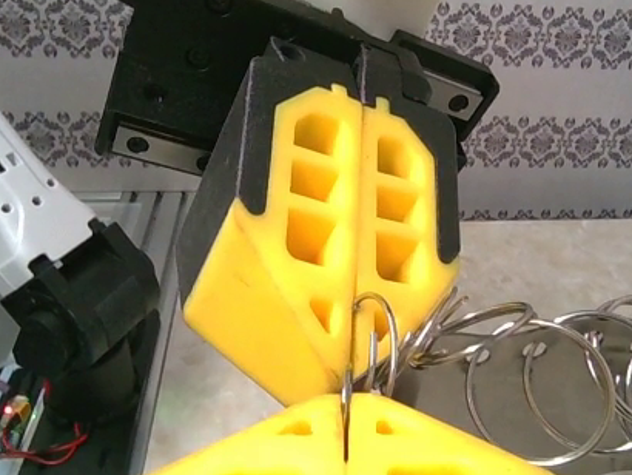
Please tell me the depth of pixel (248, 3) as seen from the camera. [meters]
0.136 meters
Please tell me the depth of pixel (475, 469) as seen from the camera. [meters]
0.070 meters
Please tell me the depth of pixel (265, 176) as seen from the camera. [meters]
0.115 meters
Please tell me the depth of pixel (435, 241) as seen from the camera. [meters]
0.128 meters
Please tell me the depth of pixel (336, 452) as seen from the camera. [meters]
0.074 meters
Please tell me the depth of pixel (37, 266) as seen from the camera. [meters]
0.377 meters
